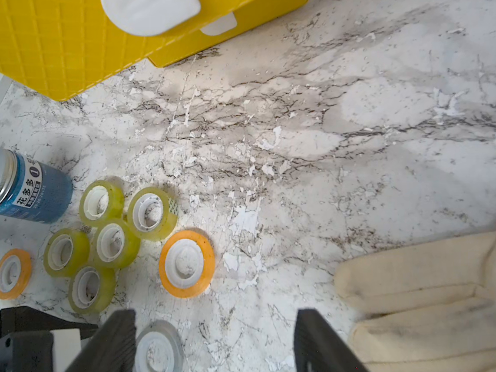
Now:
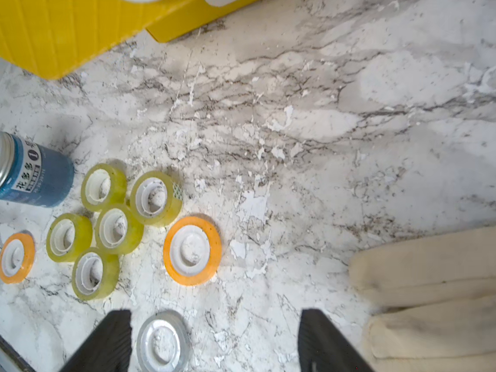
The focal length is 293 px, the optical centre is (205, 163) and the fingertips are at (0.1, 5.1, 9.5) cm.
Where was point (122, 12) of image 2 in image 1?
[127, 43]
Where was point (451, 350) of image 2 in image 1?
[428, 353]
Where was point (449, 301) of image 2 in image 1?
[426, 307]
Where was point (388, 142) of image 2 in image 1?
[368, 160]
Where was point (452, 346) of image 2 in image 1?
[429, 349]
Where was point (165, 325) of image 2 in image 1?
[160, 337]
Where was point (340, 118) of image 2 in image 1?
[324, 138]
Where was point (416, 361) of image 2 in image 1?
[397, 364]
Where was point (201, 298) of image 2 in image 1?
[195, 310]
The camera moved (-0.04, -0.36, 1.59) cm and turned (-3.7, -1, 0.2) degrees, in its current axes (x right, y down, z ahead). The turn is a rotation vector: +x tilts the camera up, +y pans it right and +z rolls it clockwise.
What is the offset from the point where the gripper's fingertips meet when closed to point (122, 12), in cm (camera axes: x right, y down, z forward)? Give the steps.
Same point in image 1: (127, 43)
Lens distortion: small
Without the rotation = (127, 43) rotated by (3.7, 1, -0.2) degrees = (130, 21)
Shift in y = 21 − 12 = 9 px, too small to triangulate
Depth ≈ 13.4 cm
Right of the camera ≈ -3.8 cm
Down from the camera ≈ -6.4 cm
Offset = (right, down, depth) − fingertips = (-3.8, -6.4, 13.4) − (0.1, 5.1, 9.5) = (-3.9, -11.5, 3.9) cm
Between the fingers? no
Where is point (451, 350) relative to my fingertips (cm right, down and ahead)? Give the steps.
Same point in image 1: (428, 353)
Lens distortion: small
Without the rotation = (428, 353) rotated by (3.7, 1, -0.2) degrees = (428, 329)
Shift in x = 428 − 451 = -23 px
Pixels from centre = 428 − 205 = 223 px
Depth = (focal length × move right − pixels from centre × move ahead) / shift = (293 × (-0.04) − 223 × 1.59) / (-23) = (-11.72 − 354.57) / (-23) = -366.29 / (-23) = 15.9 cm
Right of the camera ≈ 13.4 cm
Down from the camera ≈ 9.5 cm
Offset = (right, down, depth) − fingertips = (13.4, 9.5, 15.9) − (0.1, 5.1, 9.5) = (13.3, 4.4, 6.4) cm
Between the fingers? no
